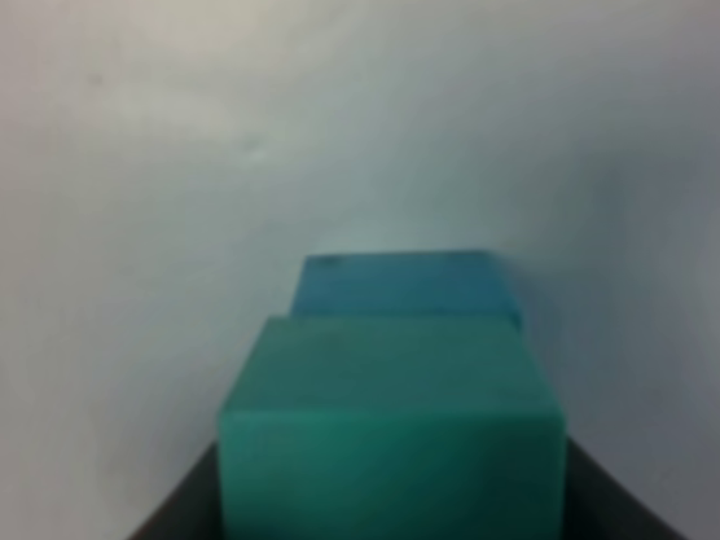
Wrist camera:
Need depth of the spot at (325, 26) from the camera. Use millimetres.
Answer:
It's roughly 169 millimetres from the lens.
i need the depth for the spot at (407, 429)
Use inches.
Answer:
Approximately 4.0 inches.
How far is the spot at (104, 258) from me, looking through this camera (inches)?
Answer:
It's about 7.1 inches away.
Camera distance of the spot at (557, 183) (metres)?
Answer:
Roughly 0.178 metres from the viewpoint.
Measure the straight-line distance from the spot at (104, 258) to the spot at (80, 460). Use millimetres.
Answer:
It comes to 50 millimetres.
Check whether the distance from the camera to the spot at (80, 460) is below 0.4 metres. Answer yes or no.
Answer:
Yes
